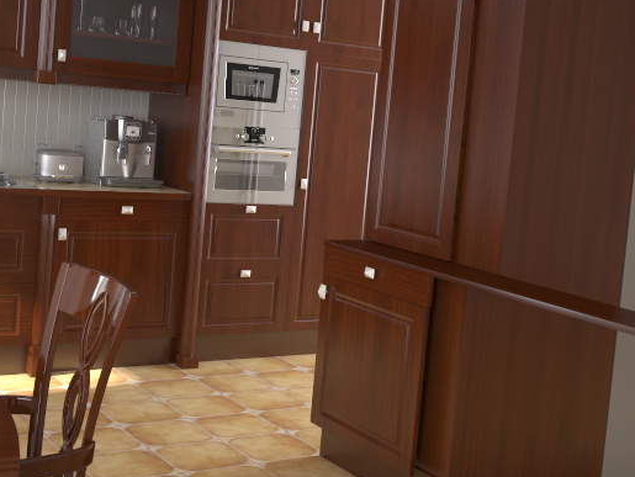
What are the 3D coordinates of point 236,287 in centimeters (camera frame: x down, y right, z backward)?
(24, -39, -533)

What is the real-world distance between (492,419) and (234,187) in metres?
2.18

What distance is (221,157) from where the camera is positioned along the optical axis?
17.0 ft

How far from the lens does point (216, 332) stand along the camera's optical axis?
17.4 ft

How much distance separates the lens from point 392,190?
12.6 ft

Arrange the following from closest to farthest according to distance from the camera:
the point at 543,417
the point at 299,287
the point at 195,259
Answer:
the point at 543,417 → the point at 195,259 → the point at 299,287

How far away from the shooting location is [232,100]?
518 cm

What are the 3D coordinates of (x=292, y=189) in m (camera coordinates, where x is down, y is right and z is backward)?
(-0.24, -0.12, -5.42)

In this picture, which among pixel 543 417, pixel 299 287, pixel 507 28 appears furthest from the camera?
pixel 299 287

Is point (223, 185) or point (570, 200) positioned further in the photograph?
point (223, 185)

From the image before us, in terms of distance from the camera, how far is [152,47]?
16.6 feet

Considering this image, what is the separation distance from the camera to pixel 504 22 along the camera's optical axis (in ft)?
11.1

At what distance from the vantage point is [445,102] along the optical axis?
3.60 m

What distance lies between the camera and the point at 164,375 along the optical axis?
502 cm

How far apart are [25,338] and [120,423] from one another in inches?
31.7

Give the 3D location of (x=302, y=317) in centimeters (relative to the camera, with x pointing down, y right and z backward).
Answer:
(40, -7, -556)

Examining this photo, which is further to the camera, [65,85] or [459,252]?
[65,85]

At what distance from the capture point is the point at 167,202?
16.7 ft

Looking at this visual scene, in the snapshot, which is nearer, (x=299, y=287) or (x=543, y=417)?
(x=543, y=417)

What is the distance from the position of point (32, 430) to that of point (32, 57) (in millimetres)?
2998

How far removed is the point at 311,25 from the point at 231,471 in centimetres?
239

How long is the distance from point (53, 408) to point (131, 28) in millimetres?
1720

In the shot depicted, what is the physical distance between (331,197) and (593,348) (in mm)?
2135
